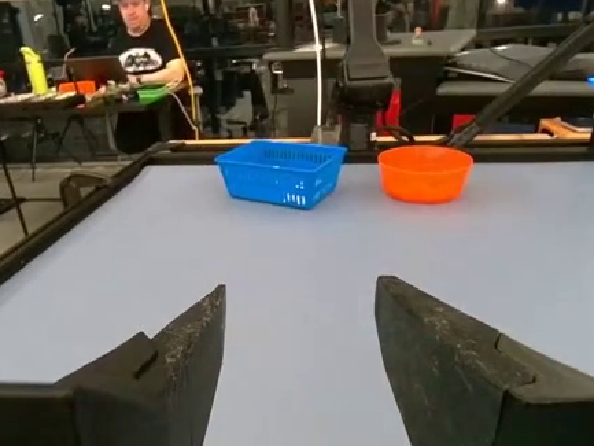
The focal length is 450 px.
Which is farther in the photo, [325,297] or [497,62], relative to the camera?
[497,62]

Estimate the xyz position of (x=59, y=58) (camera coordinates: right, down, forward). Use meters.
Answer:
(-1.291, -0.897, 2.287)

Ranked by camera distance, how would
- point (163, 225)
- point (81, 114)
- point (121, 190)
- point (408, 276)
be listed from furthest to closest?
1. point (81, 114)
2. point (121, 190)
3. point (163, 225)
4. point (408, 276)

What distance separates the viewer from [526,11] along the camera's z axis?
2945 mm

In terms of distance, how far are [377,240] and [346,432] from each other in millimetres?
254

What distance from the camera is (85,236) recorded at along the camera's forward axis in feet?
1.696

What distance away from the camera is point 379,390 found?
0.299 metres

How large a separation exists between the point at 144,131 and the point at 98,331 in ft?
6.680

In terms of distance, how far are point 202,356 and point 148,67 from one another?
249.7 centimetres

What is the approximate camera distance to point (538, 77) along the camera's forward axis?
67.5 centimetres

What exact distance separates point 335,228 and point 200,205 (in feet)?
0.627

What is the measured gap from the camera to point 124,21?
2.274m

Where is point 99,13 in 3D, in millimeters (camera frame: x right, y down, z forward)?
(-1289, -1370, 2767)

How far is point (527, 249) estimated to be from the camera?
18.48 inches

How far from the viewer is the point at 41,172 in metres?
3.302

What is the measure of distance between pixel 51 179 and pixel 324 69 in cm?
282.3

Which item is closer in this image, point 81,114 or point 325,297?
point 325,297

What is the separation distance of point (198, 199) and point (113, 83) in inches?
72.30

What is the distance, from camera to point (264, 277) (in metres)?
0.428

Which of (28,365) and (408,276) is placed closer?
(28,365)

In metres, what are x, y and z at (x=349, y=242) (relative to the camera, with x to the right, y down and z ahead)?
(0.055, 0.021, 0.489)

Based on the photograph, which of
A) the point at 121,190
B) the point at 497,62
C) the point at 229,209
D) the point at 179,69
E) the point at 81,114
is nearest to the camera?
the point at 229,209

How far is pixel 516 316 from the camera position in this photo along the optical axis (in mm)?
369
